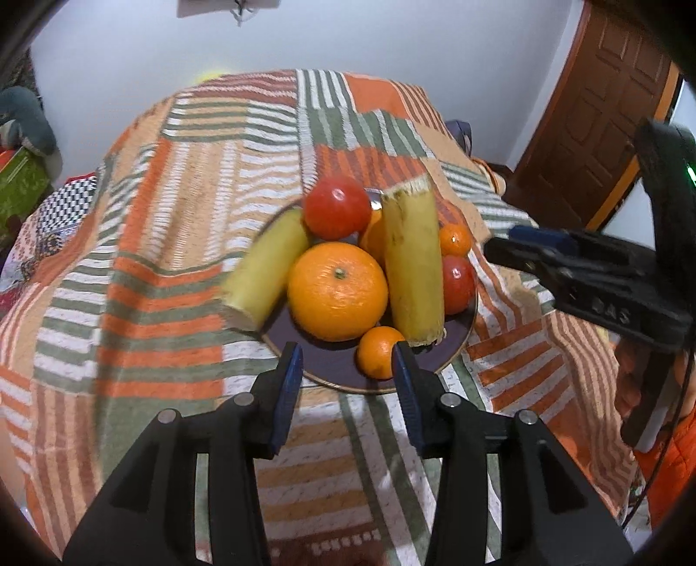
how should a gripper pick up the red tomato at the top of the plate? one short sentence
close on it slowly from the sides with a light grip so the skin doesn't bruise or split.
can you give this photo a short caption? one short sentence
a gripper reaches toward a plate of colourful produce on a striped patchwork cloth.
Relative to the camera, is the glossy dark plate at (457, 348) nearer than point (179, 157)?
yes
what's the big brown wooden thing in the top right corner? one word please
door
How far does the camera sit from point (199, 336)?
17.1 centimetres
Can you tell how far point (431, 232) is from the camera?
15.6 centimetres
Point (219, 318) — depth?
18.1 centimetres
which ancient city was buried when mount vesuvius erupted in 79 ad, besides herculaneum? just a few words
pompeii, in roman italy
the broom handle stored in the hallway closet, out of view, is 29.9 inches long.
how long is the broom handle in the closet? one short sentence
the broom handle is 29.9 inches long.
